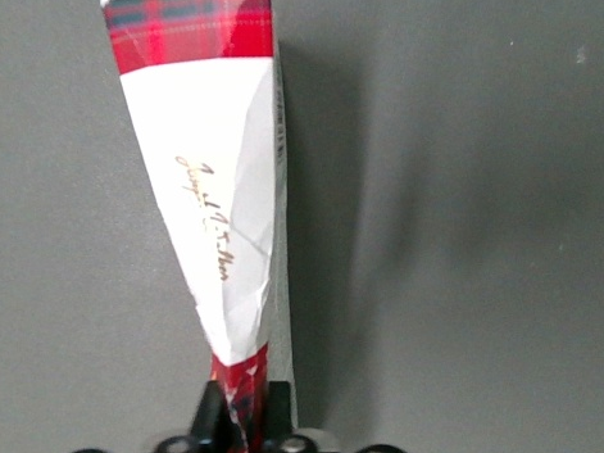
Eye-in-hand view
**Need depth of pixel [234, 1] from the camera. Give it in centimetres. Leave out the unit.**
11.7

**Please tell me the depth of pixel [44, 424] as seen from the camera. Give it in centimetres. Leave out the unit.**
25.7

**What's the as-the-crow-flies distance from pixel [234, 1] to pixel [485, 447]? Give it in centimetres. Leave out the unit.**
24.5

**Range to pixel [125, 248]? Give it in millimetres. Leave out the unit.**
236

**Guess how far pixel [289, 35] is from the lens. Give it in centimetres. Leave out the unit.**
21.6

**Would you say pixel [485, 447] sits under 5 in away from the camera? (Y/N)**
N.

